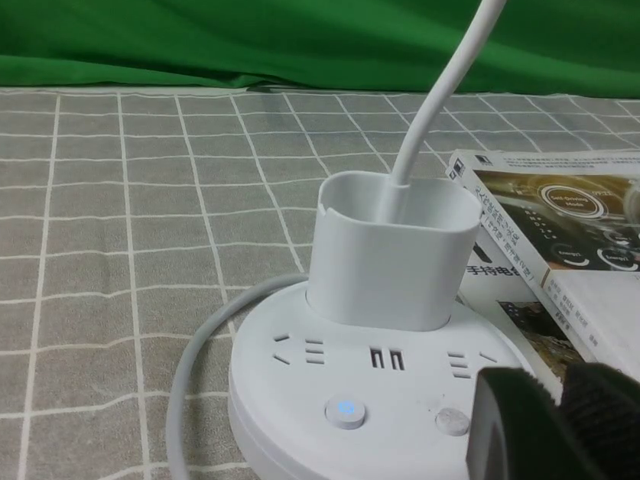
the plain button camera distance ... 27.4 centimetres
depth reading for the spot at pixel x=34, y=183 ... 44.2 centimetres
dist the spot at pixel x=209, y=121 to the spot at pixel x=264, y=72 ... 9.9 centimetres
